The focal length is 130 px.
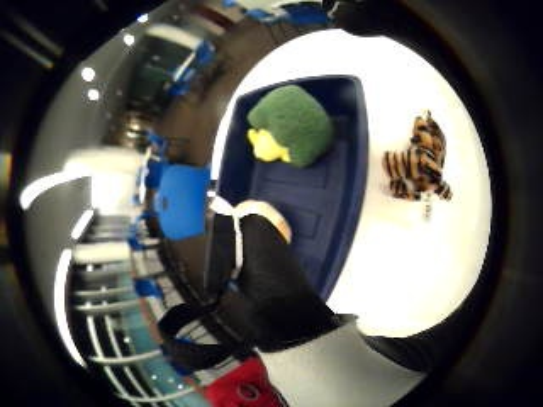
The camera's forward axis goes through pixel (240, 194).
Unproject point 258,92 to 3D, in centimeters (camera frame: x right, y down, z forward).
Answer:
(3.4, -20.3, 21.6)

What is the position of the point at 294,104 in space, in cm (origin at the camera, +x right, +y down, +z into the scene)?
(7.3, -12.6, 15.2)

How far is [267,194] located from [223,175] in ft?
0.350

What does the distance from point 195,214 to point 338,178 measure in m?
0.654

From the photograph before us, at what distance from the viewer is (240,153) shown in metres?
0.292

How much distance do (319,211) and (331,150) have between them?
11.9 centimetres

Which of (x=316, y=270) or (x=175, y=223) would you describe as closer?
(x=316, y=270)

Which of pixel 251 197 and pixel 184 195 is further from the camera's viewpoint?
pixel 184 195

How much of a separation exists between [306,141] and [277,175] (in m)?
0.114

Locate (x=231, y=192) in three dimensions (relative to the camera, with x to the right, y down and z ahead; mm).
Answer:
(-22, -6, 296)

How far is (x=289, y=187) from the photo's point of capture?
0.865ft

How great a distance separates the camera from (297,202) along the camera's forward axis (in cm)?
25.0

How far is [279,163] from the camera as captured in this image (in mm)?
282

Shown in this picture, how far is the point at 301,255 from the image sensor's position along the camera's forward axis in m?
0.235

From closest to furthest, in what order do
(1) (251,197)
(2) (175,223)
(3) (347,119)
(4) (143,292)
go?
1. (3) (347,119)
2. (1) (251,197)
3. (2) (175,223)
4. (4) (143,292)

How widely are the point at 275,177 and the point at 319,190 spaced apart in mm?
99

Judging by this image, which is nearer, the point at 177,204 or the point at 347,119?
the point at 347,119

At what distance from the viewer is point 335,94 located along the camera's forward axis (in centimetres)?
15.5

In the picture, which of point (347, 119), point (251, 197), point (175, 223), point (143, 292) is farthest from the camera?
point (143, 292)

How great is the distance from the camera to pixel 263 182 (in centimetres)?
30.4

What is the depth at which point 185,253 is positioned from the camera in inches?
84.56

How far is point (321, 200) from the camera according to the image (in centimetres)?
22.0

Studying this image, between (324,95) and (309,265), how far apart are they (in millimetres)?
320
